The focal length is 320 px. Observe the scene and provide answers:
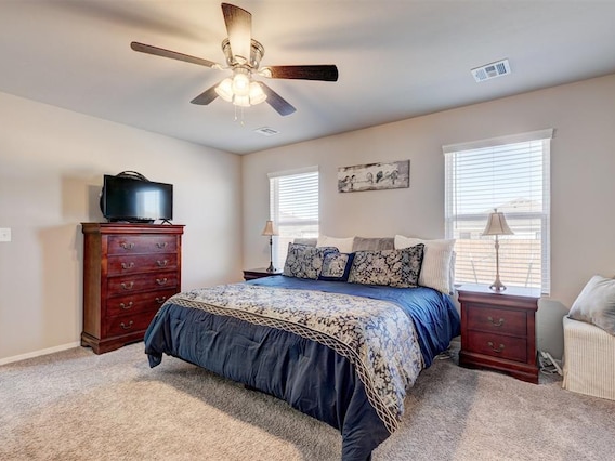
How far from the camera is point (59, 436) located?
1.91 metres

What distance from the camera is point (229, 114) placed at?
3.51m

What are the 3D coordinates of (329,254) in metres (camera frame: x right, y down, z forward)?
(0.24, 0.26, 3.44)

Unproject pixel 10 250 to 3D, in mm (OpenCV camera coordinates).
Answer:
(-2770, 187, 3080)

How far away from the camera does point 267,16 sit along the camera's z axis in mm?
1941

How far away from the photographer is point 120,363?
117 inches

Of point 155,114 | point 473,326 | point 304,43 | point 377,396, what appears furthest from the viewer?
point 155,114

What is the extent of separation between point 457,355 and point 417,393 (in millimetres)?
929

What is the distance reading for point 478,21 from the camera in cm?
195

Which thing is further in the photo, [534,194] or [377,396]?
[534,194]

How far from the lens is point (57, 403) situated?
2.29 meters

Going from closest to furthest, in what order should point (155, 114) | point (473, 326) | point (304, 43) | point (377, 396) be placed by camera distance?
1. point (377, 396)
2. point (304, 43)
3. point (473, 326)
4. point (155, 114)

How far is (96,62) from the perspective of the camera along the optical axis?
2.48 m

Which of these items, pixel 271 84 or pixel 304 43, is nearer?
pixel 304 43

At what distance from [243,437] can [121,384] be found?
128 centimetres

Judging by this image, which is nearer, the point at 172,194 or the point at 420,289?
the point at 420,289

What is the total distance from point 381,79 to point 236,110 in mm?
1563

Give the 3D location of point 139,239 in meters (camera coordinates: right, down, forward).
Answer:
(-1.81, 0.10, 3.51)

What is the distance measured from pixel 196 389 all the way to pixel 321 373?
48.3 inches

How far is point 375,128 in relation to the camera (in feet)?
12.8

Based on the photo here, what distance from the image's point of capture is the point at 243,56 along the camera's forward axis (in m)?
1.93

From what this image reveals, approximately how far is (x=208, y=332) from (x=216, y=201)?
115 inches

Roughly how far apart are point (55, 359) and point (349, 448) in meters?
3.03
